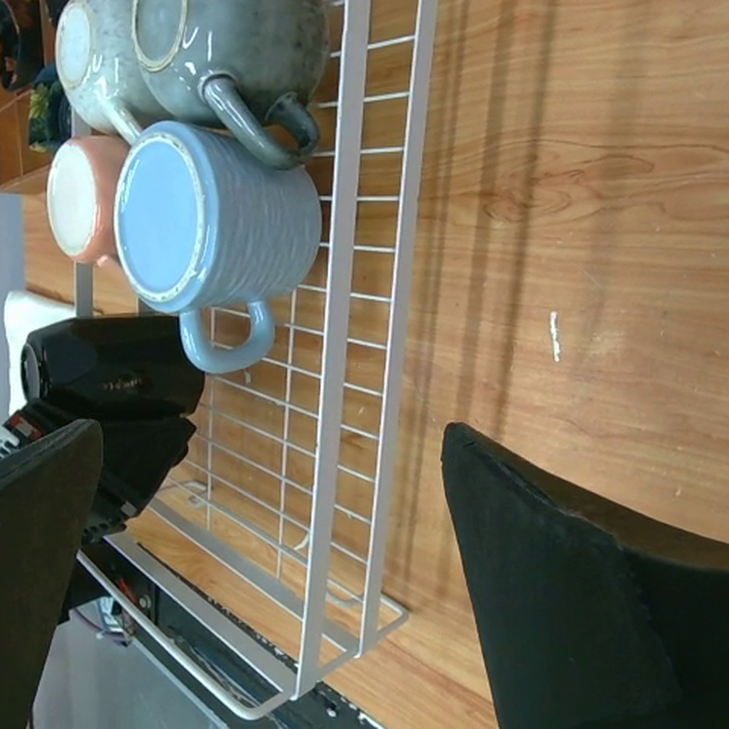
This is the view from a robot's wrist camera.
Tell me how far the end effector's fingertips are from the light blue mug located at (219, 228). Answer: 6.7 inches.
